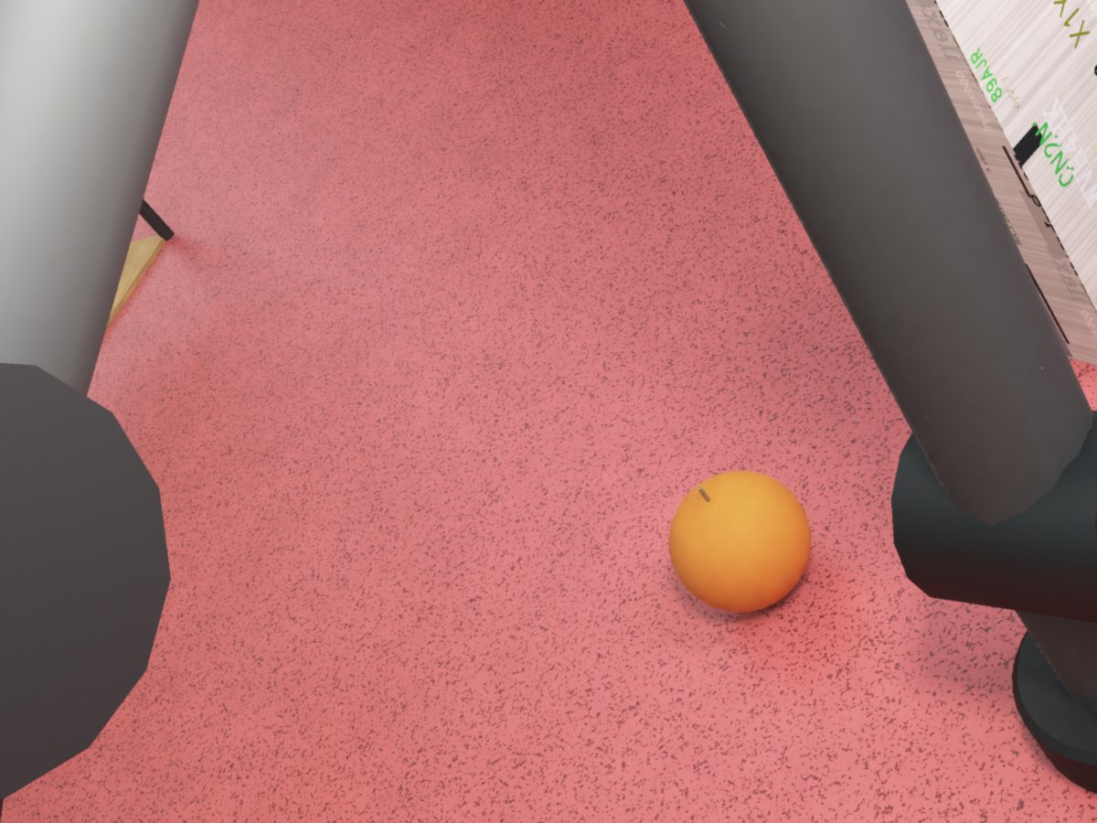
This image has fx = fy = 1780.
Of the point at <221, 716> and the point at <1015, 7>, nearest the camera position is the point at <1015, 7>.
Checking the point at <613, 799> against the point at <202, 233>, the one with less depth is the point at <613, 799>.
distance from the point at <740, 566> to the point at <613, 799> is roughly 14 centimeters
